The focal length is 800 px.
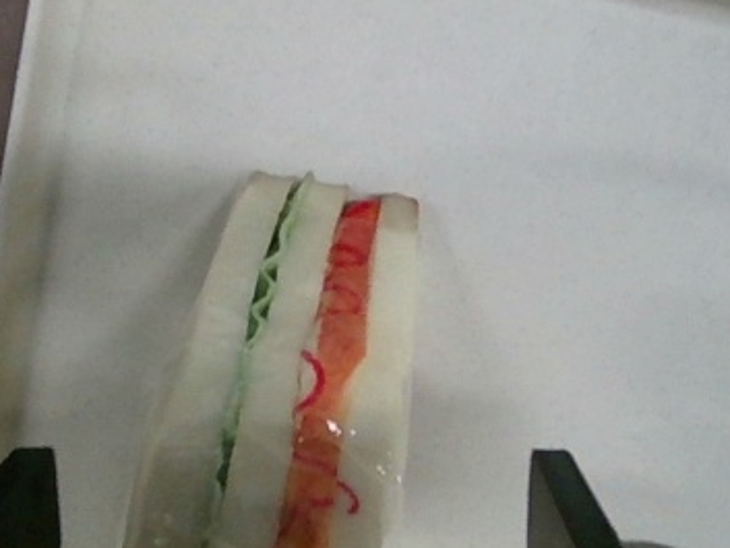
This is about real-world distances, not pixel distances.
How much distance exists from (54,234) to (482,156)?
12.1 centimetres

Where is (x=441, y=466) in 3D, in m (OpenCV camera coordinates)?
(0.022, 0.055, 0.239)

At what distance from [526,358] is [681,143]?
0.077 metres

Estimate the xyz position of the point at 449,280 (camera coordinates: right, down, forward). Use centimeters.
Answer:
(2.4, 0.1, 23.1)

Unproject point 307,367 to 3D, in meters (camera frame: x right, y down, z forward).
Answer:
(-0.013, 0.020, 0.179)

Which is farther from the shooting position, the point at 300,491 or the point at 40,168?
the point at 40,168

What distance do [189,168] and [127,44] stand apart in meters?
0.037

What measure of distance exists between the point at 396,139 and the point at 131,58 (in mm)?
76

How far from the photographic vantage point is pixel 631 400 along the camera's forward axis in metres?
0.241

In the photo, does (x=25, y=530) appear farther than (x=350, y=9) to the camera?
No

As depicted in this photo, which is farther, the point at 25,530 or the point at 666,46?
the point at 666,46

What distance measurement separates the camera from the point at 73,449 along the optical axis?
229mm

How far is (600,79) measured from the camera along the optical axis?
0.737 ft

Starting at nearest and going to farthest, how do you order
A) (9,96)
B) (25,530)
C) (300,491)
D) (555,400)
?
(25,530)
(300,491)
(9,96)
(555,400)

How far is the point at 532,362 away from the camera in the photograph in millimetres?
237

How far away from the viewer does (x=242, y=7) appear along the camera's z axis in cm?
21.3

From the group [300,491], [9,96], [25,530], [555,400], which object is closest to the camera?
[25,530]

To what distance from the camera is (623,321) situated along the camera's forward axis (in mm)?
237

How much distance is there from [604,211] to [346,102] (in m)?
0.081

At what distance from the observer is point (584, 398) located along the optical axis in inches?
9.43

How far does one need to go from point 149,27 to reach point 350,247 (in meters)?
0.081

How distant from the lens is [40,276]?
0.724ft

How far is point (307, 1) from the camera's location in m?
0.214
